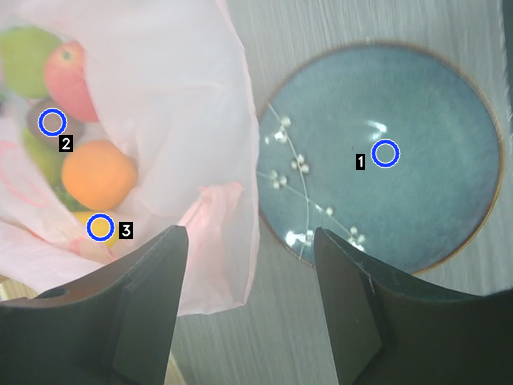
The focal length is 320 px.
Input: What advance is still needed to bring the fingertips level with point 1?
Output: 0.127 m.
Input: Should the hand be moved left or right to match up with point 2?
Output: Left.
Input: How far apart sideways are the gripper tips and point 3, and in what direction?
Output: 0.153 m to the left.
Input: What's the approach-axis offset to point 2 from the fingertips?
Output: 0.196 m.
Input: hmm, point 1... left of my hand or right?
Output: Right.
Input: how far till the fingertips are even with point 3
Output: 0.095 m.
